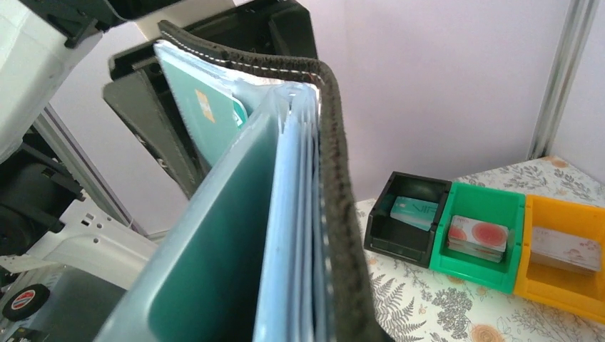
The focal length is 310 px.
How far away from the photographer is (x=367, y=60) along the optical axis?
1.921ft

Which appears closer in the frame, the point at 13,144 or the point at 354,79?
the point at 13,144

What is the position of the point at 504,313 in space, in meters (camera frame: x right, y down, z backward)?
(0.308, 0.215, -0.466)

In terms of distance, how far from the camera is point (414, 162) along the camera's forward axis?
737 millimetres

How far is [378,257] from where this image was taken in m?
0.593

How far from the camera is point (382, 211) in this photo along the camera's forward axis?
0.624m

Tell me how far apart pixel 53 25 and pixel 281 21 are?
0.543ft

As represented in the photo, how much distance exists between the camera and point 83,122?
0.585 meters

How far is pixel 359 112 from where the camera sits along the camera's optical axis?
2.121 feet

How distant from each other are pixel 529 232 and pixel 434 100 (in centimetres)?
31.3

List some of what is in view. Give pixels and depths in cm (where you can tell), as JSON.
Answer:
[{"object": "green plastic bin", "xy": [474, 271], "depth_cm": 48.8}, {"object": "black stitched bifold card holder", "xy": [335, 178]}, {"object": "black open plastic bin", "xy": [396, 246], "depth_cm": 55.5}, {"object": "teal plastic card", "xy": [214, 121]}, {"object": "pale card", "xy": [563, 249], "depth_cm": 48.4}, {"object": "orange plastic bin", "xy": [560, 296], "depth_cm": 43.0}]

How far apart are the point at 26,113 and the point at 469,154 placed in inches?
31.65

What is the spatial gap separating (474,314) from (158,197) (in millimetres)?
665

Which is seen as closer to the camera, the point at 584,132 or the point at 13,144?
the point at 13,144

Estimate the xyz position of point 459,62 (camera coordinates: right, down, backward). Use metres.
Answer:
(0.314, -0.224, -0.611)

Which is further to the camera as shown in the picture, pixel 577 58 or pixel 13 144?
pixel 577 58

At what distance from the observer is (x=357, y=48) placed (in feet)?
1.875

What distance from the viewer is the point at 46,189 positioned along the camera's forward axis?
31.5 centimetres
